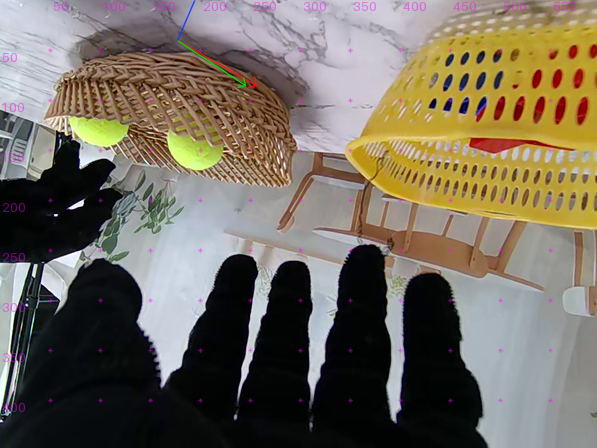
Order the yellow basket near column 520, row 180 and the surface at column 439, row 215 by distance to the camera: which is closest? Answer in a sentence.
The yellow basket near column 520, row 180 and the surface at column 439, row 215 differ in depth, and the closer of them is the yellow basket near column 520, row 180.
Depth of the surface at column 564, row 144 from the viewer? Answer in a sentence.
Along the camera's viewing axis, the surface at column 564, row 144 is 136 millimeters out.
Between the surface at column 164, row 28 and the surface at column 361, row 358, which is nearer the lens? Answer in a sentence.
Of the two, the surface at column 361, row 358 and the surface at column 164, row 28, the one nearest the camera is the surface at column 361, row 358.
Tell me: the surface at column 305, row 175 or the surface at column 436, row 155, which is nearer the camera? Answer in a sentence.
Between the surface at column 305, row 175 and the surface at column 436, row 155, the one more in the foreground is the surface at column 436, row 155.
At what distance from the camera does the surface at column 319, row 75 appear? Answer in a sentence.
The camera is separated from the surface at column 319, row 75 by 273 millimeters.
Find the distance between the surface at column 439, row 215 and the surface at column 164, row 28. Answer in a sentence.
The surface at column 439, row 215 and the surface at column 164, row 28 sit about 592 millimeters from each other.
